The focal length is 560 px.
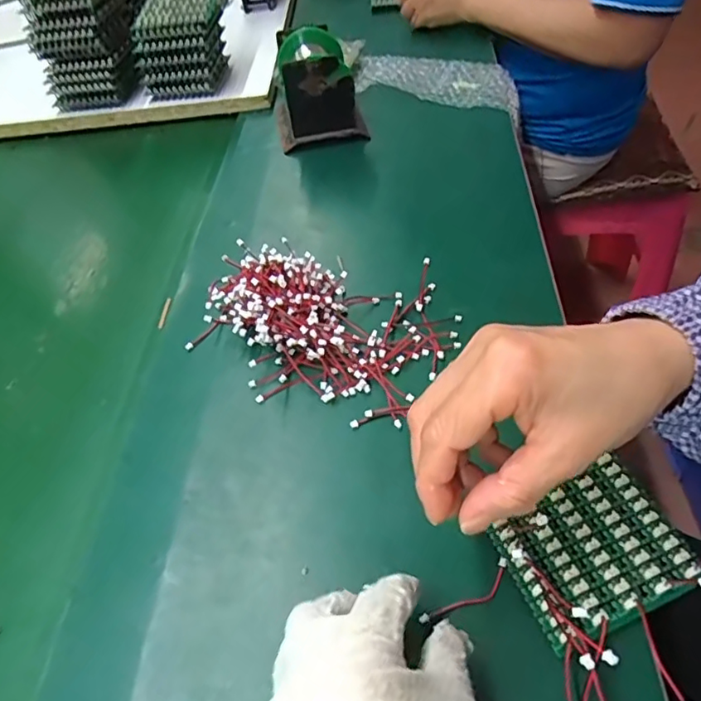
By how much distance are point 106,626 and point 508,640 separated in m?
0.207

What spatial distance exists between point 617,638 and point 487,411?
0.141 m

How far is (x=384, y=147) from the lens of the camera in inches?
21.68

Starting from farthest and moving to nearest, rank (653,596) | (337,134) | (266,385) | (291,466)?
1. (337,134)
2. (266,385)
3. (291,466)
4. (653,596)

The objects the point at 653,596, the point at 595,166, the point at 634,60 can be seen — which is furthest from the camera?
the point at 595,166

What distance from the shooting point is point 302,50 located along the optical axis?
1.844ft

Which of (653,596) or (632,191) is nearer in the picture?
(653,596)

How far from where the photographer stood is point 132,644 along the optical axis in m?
0.295

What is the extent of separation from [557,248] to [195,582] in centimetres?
120.5

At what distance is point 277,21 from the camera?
74.8 centimetres

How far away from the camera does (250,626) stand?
295mm

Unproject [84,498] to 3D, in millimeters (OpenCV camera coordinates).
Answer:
(-162, 90, 350)

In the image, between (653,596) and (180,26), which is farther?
(180,26)

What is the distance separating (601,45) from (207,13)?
0.424 metres

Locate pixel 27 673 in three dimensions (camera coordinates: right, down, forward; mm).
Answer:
(-163, 163, 291)

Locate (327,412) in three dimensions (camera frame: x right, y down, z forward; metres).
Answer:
(-0.015, 0.040, 0.371)

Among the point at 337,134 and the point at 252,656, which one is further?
the point at 337,134

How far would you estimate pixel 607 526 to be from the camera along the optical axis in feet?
0.975

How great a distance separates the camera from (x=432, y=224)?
0.468 m

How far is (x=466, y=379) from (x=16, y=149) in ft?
2.146

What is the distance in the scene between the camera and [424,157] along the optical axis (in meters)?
0.529

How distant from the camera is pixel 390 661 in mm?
210

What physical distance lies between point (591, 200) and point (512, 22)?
12.87 inches
